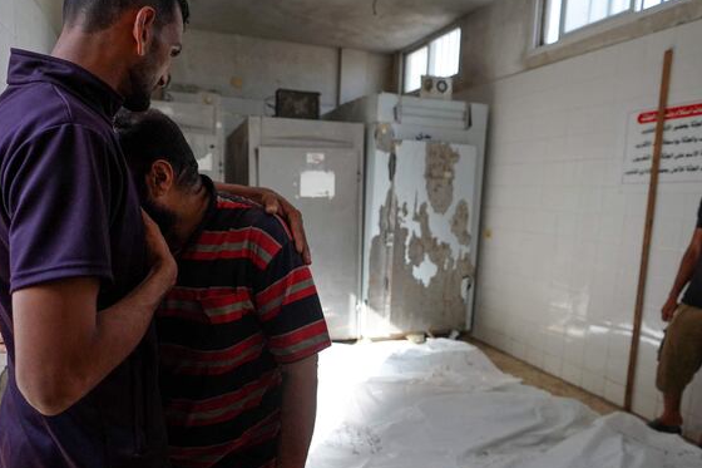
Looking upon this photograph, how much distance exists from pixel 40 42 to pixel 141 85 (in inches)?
96.1

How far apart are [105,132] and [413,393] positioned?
2.65 meters

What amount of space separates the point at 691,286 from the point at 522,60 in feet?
7.38

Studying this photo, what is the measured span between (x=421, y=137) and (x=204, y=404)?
3327mm

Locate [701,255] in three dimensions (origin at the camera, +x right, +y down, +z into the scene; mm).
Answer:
(1853, 114, 2448)

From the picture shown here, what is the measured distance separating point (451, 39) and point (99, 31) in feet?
15.5

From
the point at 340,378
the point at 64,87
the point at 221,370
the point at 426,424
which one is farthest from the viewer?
the point at 340,378

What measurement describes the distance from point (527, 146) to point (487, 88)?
0.78 meters

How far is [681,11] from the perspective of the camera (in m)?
2.71

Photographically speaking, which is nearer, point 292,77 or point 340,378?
point 340,378

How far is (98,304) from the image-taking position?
69 cm

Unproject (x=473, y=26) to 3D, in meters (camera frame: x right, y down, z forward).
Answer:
(1.15, -1.94, 4.47)

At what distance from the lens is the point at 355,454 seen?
2.34 m

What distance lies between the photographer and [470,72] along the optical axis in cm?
451

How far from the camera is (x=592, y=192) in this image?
323 centimetres

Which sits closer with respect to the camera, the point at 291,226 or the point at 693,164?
the point at 291,226

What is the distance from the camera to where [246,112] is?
5532 mm

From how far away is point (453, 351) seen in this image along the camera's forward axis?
12.0 feet

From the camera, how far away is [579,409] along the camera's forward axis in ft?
8.83

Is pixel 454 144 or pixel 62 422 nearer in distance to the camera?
pixel 62 422

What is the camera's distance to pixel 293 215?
3.64 feet

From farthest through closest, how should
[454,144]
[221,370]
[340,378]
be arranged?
[454,144] → [340,378] → [221,370]

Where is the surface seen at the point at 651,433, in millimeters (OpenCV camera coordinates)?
(1557, 1034, 2385)
